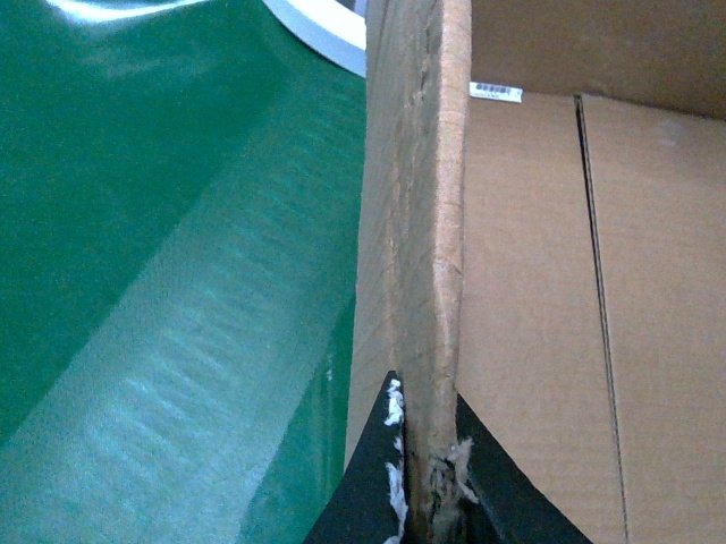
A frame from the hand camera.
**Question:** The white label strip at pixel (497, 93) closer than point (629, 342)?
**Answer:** No.

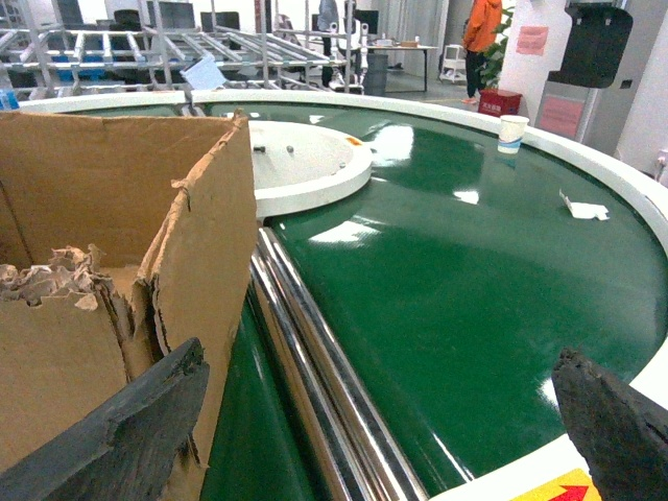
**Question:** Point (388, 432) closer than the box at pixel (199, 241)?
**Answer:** No.

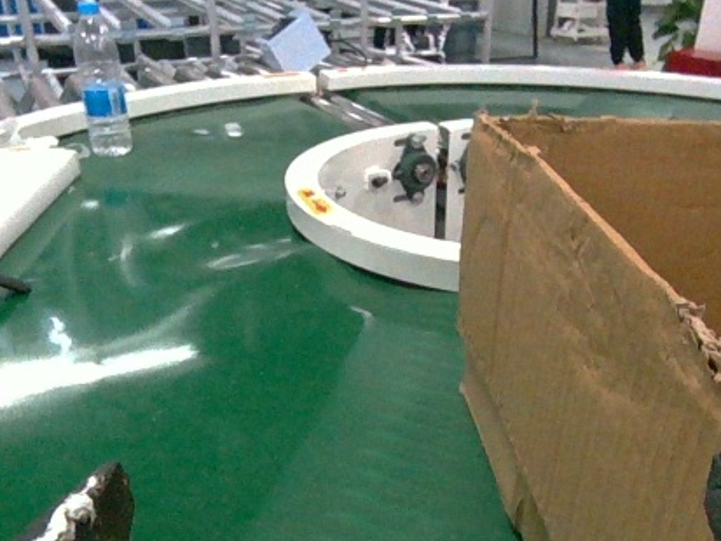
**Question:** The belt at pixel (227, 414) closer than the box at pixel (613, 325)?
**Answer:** No.

